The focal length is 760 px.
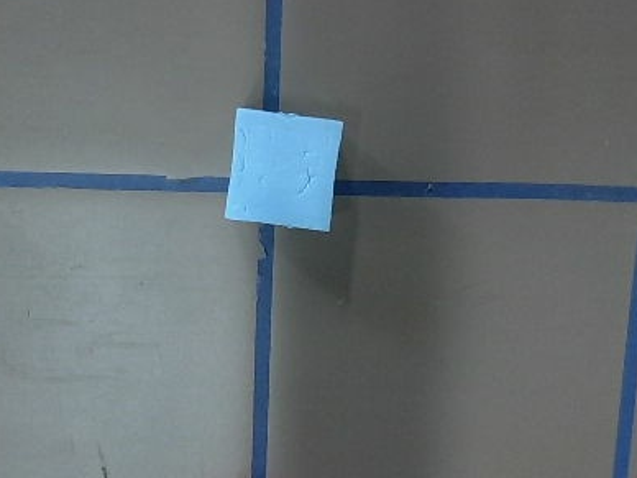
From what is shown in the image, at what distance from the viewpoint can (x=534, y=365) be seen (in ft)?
1.66

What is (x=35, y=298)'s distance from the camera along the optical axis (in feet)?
1.55

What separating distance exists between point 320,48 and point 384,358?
0.20 meters

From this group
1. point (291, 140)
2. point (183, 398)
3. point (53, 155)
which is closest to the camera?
point (291, 140)

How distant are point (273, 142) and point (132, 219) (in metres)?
0.12

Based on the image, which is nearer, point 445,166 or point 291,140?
point 291,140

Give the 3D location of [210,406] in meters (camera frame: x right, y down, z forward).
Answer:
(-0.070, 0.109, 0.492)

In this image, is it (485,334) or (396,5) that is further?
(485,334)

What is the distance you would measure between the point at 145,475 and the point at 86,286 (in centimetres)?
13.3

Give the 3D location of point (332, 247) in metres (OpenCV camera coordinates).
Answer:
(0.009, 0.005, 0.483)

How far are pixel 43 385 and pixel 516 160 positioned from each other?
1.091ft

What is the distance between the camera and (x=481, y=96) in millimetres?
477

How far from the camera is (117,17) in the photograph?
45.1cm

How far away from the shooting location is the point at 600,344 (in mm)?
507

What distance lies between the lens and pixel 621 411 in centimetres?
51.5

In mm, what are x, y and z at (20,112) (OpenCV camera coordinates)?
(-183, -78, 454)

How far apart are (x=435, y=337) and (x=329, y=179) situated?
0.469 feet

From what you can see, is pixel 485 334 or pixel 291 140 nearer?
pixel 291 140

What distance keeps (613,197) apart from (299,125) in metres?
0.21

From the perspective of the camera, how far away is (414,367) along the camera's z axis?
1.639ft

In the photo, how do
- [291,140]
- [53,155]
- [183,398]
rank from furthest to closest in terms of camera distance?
[183,398] > [53,155] > [291,140]

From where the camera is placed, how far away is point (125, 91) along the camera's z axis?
458 millimetres

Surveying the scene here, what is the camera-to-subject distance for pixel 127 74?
1.499ft
